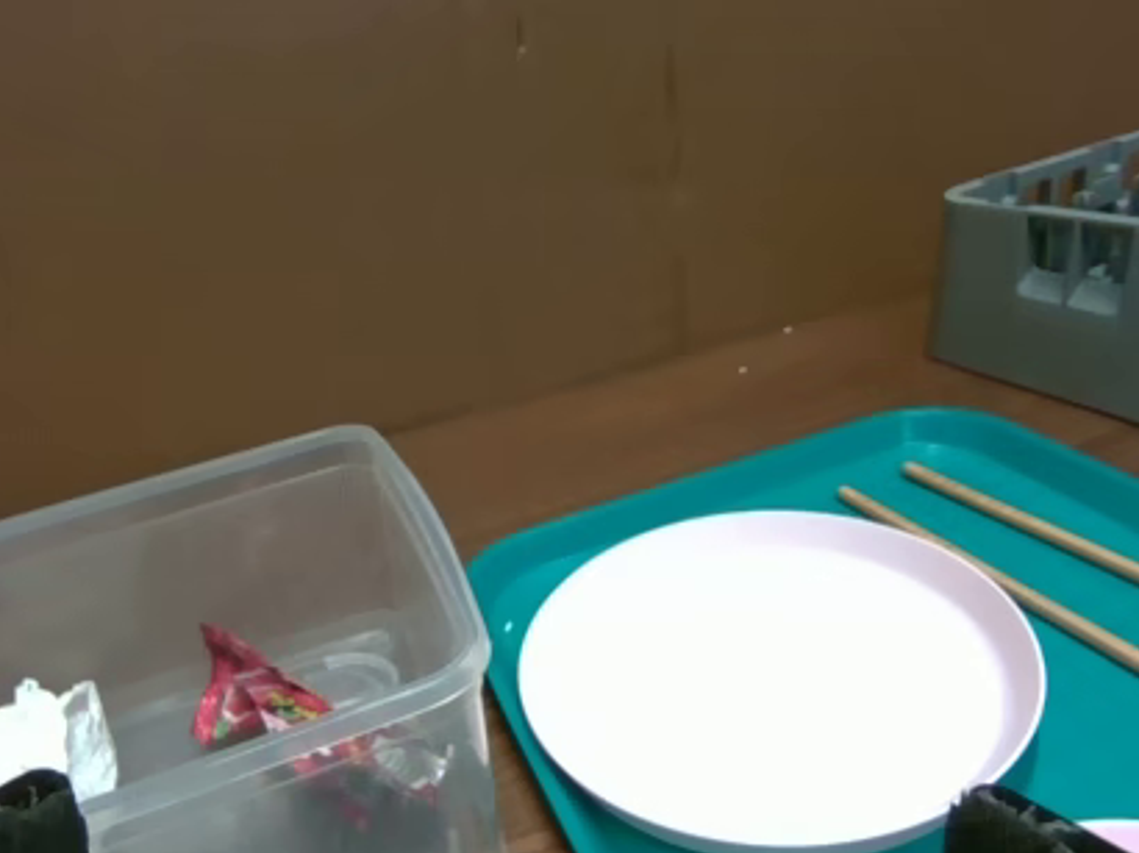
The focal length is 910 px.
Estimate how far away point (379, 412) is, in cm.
62.0
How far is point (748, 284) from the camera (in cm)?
66.0
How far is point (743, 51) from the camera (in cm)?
58.3
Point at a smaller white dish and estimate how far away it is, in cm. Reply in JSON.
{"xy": [784, 682], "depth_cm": 34.2}
